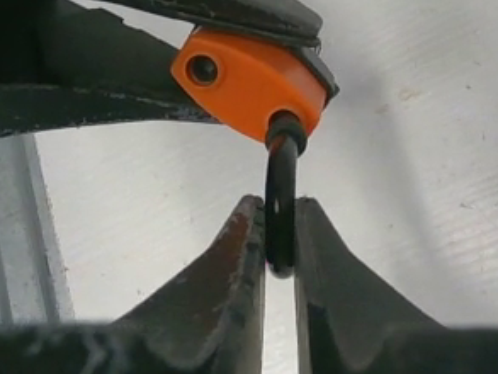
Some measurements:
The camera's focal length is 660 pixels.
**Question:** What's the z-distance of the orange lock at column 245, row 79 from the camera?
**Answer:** 6.8 inches

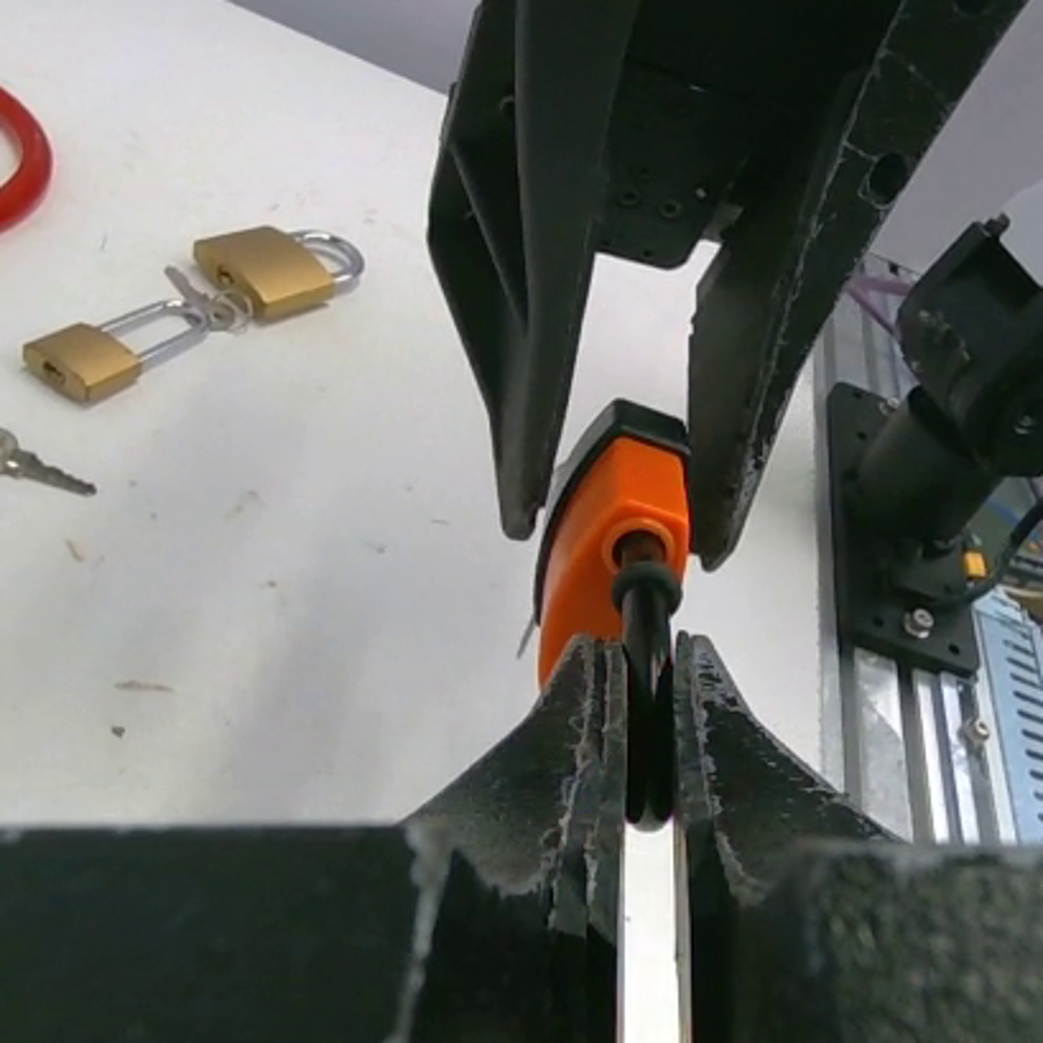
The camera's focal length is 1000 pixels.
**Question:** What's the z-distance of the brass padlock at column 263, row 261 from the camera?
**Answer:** 17.2 inches

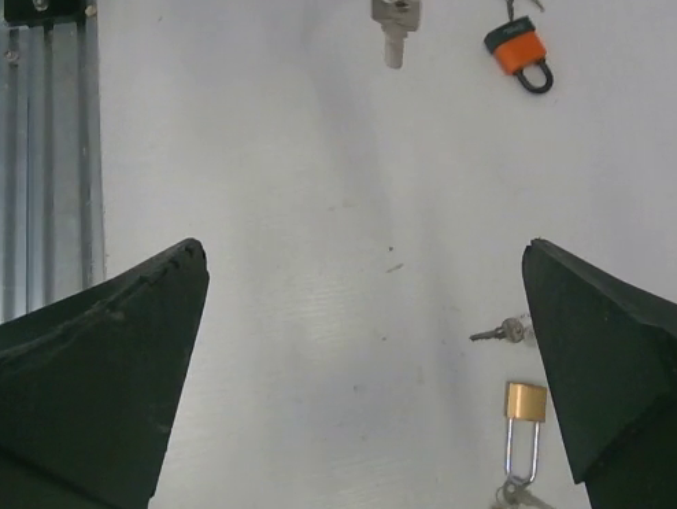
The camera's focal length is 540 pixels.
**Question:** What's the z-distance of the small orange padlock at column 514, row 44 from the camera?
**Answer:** 19.1 inches

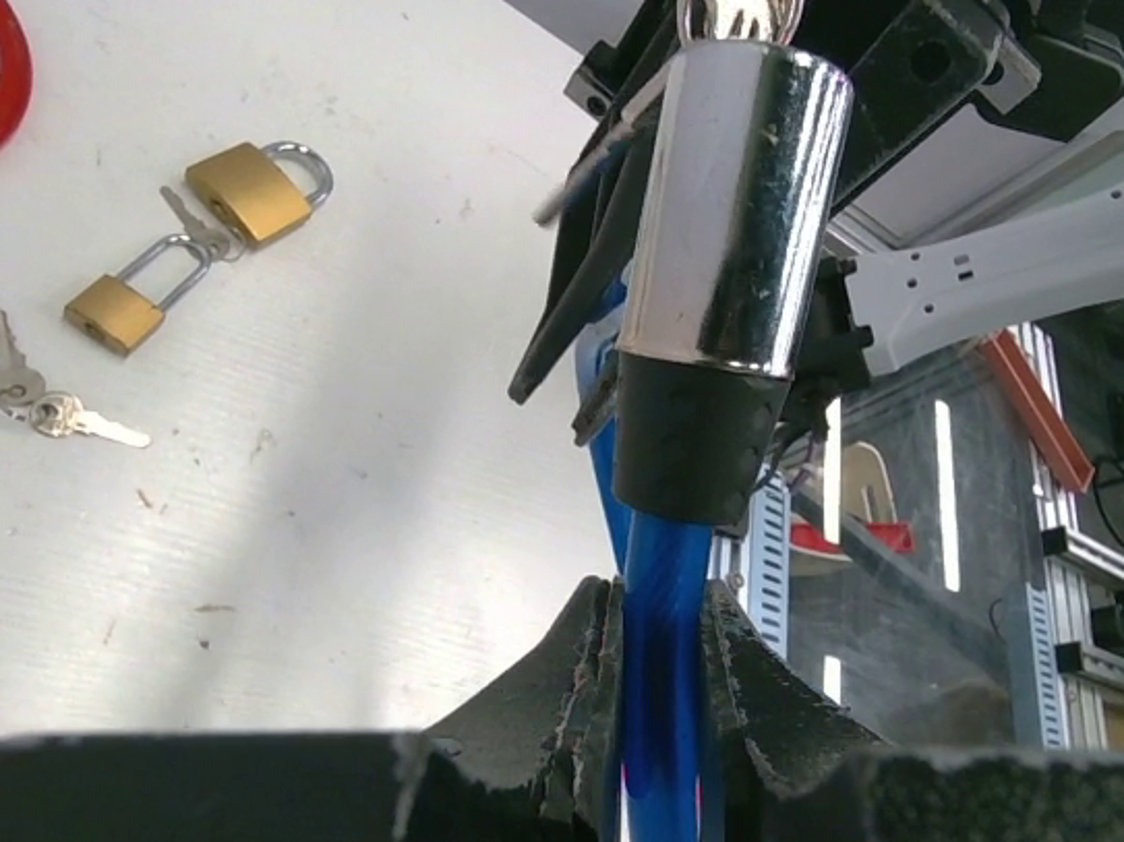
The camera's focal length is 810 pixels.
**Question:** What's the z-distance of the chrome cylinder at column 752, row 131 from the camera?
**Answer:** 3.9 inches

